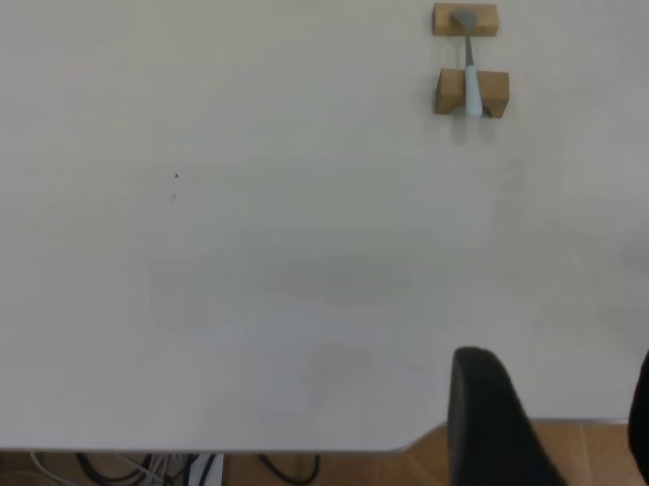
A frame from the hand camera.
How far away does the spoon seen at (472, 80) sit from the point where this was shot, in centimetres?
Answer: 54.6 centimetres.
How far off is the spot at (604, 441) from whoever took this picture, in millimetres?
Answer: 1469 millimetres.
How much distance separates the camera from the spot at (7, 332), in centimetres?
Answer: 49.6 centimetres.
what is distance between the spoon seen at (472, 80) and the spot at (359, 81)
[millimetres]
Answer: 107 millimetres.
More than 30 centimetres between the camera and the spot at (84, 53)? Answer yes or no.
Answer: Yes.
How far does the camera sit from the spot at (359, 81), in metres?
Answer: 0.591 metres.
